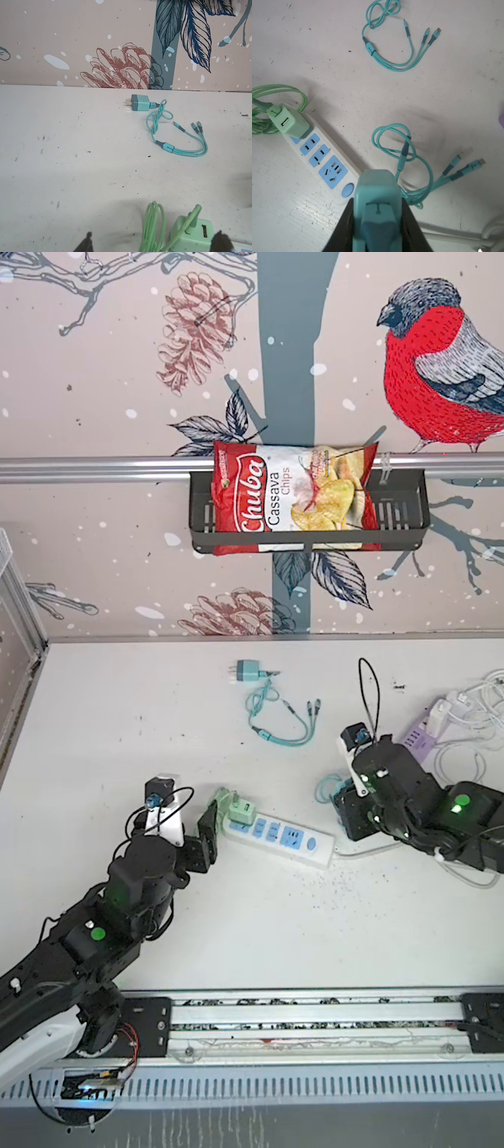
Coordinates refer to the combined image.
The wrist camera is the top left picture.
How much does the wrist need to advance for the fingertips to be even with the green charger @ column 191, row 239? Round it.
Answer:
In the pointing direction, the distance still to close between the jaws and the green charger @ column 191, row 239 is 5 cm.
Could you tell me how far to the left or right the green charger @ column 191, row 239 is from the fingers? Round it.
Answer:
The left/right gap between the gripper fingers and the green charger @ column 191, row 239 measures 4 cm right.
